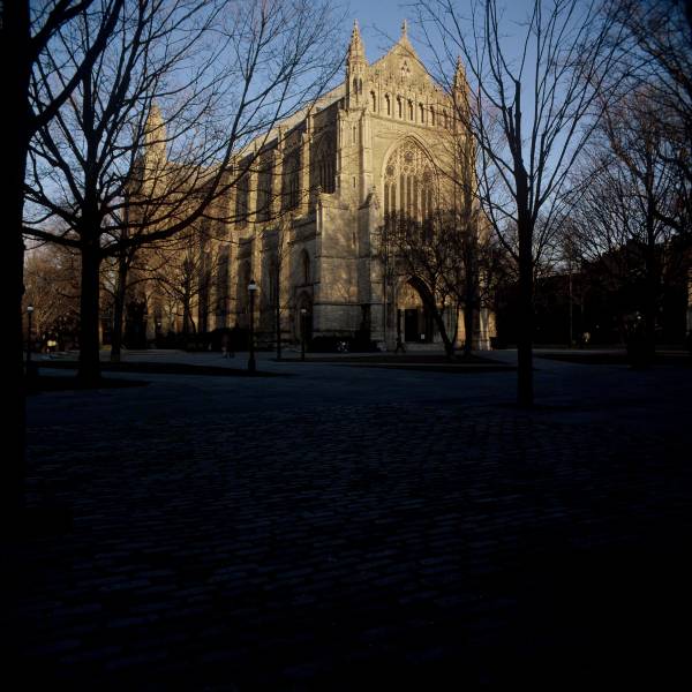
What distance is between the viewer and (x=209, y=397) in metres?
11.7

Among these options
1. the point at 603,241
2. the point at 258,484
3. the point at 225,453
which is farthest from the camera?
the point at 603,241

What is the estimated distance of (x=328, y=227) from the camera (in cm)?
4581

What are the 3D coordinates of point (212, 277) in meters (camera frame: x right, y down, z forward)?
(-12.00, -6.18, 52.81)

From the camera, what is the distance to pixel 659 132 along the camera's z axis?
47.8 ft

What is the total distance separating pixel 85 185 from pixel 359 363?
1390cm

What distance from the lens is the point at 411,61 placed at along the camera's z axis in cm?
4916

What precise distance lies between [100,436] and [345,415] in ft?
11.3

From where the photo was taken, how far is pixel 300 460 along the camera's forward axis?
5.62 m

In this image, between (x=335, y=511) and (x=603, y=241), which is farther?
(x=603, y=241)

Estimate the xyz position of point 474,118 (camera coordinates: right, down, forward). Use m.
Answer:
(2.28, -4.04, 10.39)

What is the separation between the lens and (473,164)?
42.0 ft

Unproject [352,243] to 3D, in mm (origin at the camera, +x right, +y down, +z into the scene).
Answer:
(510, -8207, 47125)

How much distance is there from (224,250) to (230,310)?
611 centimetres

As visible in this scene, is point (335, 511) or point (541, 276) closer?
point (335, 511)

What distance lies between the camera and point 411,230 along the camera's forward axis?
29656 millimetres

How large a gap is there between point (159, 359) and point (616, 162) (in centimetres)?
2399

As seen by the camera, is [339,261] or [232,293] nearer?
[339,261]

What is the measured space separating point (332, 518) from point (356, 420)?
454 centimetres

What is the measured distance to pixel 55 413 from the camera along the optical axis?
9.08 metres

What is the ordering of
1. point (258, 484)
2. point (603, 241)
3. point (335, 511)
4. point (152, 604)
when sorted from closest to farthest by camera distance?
point (152, 604) → point (335, 511) → point (258, 484) → point (603, 241)

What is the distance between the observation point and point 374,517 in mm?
3814

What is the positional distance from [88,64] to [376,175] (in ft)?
147
